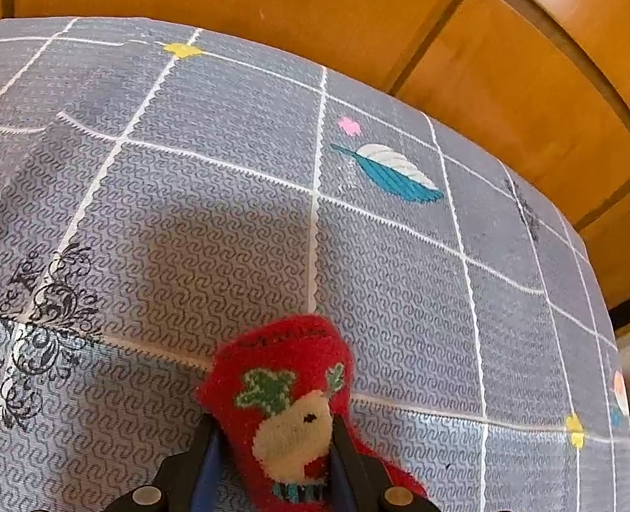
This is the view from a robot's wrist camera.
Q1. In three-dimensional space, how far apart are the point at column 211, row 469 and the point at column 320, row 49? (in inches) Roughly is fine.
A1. Straight line: 14 in.

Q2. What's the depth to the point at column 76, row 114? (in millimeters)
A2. Approximately 165 mm.

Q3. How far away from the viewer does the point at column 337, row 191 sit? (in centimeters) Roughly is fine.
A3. I'd say 21 cm.

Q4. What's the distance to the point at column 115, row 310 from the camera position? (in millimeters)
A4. Depth: 122 mm.

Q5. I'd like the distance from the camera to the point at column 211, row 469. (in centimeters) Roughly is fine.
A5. The camera is 8 cm from the point at column 211, row 469.

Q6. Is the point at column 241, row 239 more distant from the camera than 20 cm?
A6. nope

